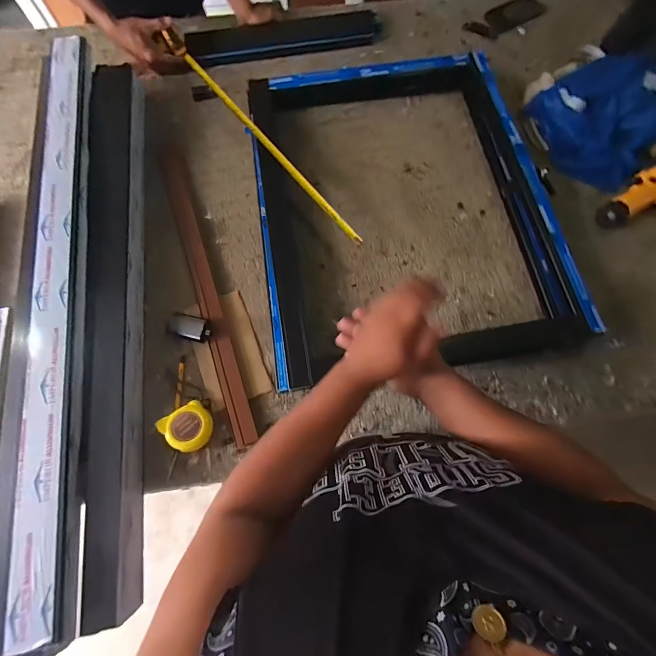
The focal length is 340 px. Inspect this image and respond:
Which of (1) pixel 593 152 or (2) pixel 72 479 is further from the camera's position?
(1) pixel 593 152

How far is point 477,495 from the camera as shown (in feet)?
0.89

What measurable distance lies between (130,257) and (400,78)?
2.514ft

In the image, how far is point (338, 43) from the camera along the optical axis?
0.93 metres

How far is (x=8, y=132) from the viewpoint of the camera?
32.02 inches

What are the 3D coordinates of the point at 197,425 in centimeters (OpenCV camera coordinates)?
(-22.3, 16.7, 58.7)

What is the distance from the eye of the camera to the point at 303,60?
3.042 feet

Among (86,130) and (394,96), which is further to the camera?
(394,96)

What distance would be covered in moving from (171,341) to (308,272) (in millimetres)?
304

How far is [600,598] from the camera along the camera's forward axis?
0.18 metres

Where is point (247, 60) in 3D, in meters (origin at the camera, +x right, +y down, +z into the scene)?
(-0.216, -0.718, 0.922)

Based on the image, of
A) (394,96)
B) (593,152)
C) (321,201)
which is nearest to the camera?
(321,201)

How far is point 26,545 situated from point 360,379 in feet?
1.69

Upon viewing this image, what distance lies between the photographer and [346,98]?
0.88 meters

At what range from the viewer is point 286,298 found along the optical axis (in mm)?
650

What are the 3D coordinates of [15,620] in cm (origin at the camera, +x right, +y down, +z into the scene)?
(-40.3, 37.7, 44.2)

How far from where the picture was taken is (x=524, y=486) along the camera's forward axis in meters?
0.27

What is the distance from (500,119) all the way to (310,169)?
1.469ft

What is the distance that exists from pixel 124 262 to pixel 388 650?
2.256 ft

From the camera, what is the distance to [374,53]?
0.90m

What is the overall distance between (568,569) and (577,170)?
930mm

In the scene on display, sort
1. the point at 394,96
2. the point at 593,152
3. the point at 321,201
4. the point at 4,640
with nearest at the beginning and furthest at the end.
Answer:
the point at 4,640 < the point at 321,201 < the point at 593,152 < the point at 394,96

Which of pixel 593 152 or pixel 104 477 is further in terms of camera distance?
pixel 593 152
